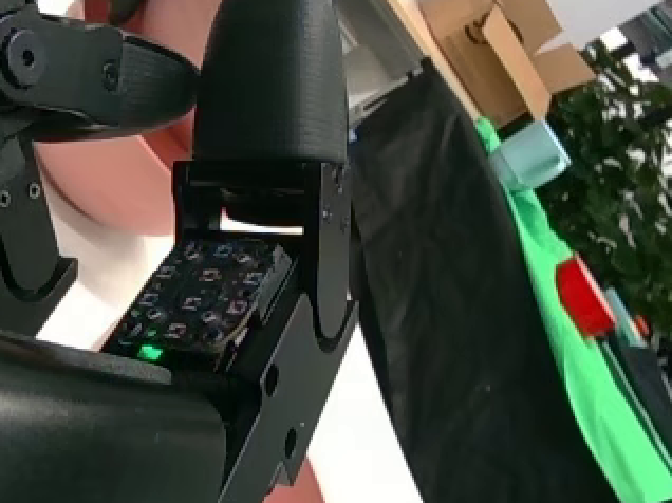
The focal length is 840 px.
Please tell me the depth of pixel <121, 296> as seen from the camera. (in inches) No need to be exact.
14 inches

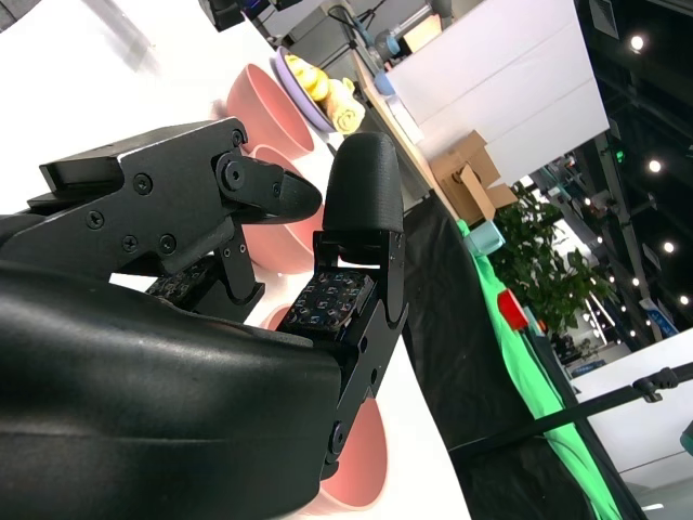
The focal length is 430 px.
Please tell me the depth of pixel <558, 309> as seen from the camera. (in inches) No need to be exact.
136 inches

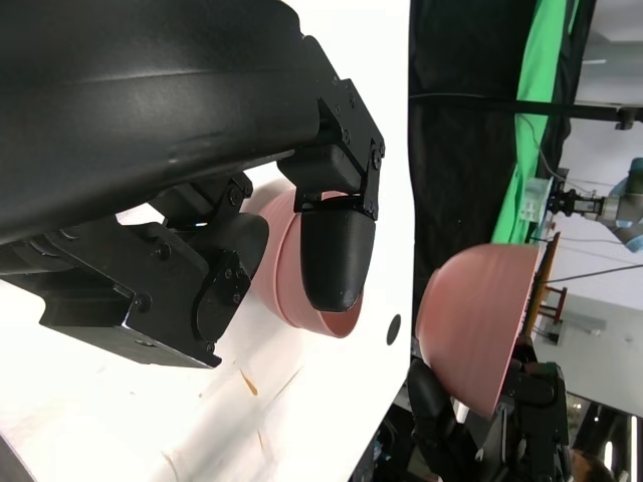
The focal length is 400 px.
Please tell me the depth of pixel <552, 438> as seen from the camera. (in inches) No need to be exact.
8 inches

